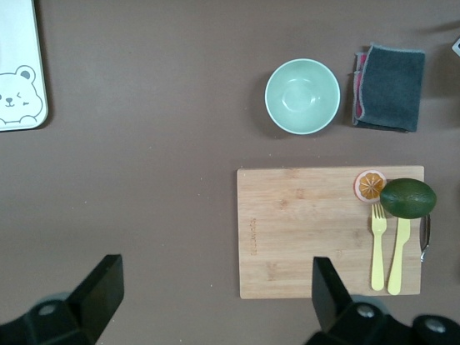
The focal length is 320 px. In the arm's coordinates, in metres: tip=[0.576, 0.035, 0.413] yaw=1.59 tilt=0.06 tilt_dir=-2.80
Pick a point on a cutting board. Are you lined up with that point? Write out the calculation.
Cutting board: at (300, 214)
Spot straight below the gripper: (238, 167)
Offset right in the picture ≈ 0.107 m
Offset up in the picture ≈ -0.084 m
Picture right, in the arm's axes = (cos(yaw), sin(yaw)) = (cos(1.59), sin(1.59)) = (-0.019, 1.000)
Picture up, in the arm's axes = (-sin(yaw), cos(yaw)) = (-1.000, -0.019)
Move = offset right × picture right + offset up × picture up = 0.107 × (-0.019, 1.000) + (-0.084) × (-1.000, -0.019) = (0.082, 0.109) m
Goal = tip + move = (0.576, 0.035) + (0.082, 0.109) = (0.658, 0.144) m
Distance to move = √(0.082² + 0.109²) = 0.136 m
Lined up (within 0.02 m)? 0.136 ≥ 0.02, so no
